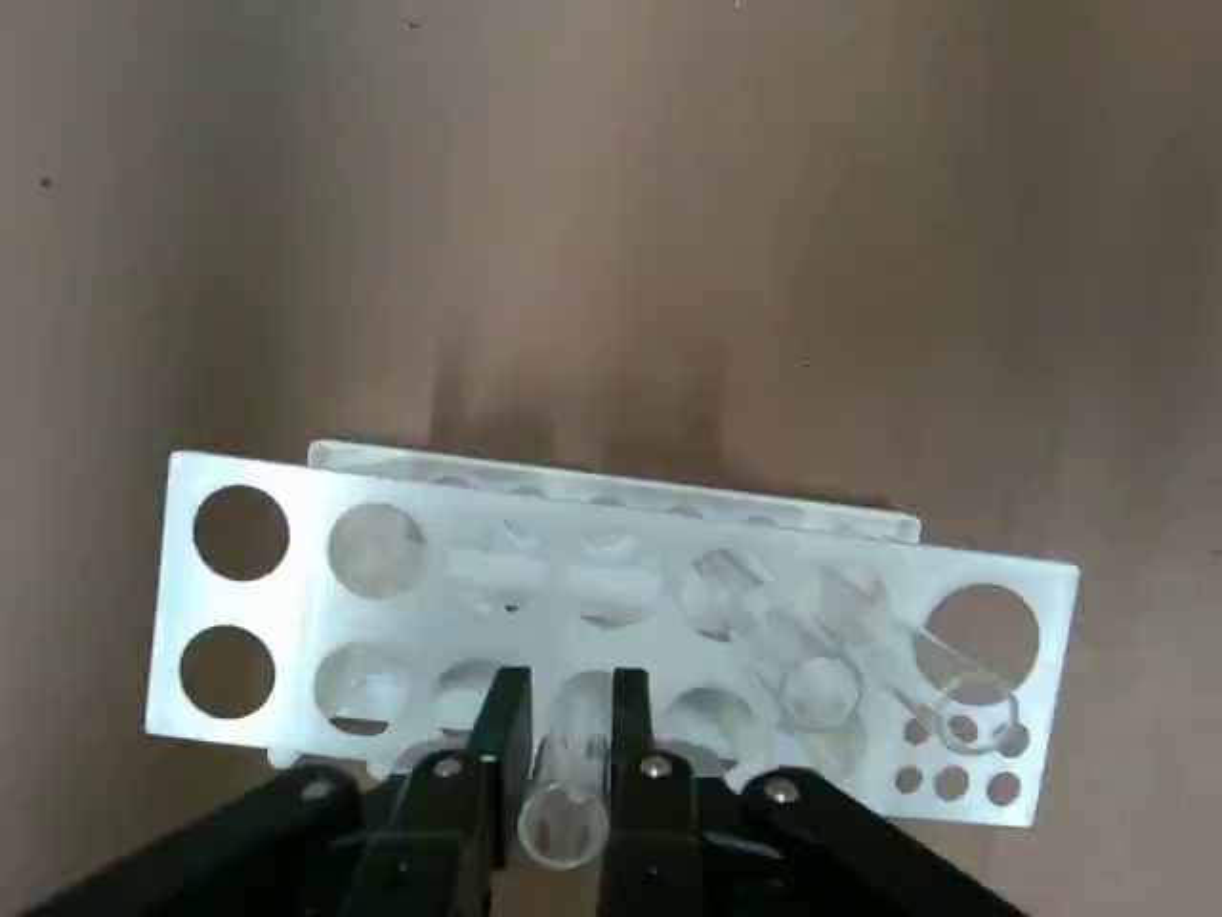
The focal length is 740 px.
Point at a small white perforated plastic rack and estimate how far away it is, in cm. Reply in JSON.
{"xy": [485, 572], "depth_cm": 17.7}
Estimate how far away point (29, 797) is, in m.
0.275
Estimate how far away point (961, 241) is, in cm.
27.3
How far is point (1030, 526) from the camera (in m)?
0.282
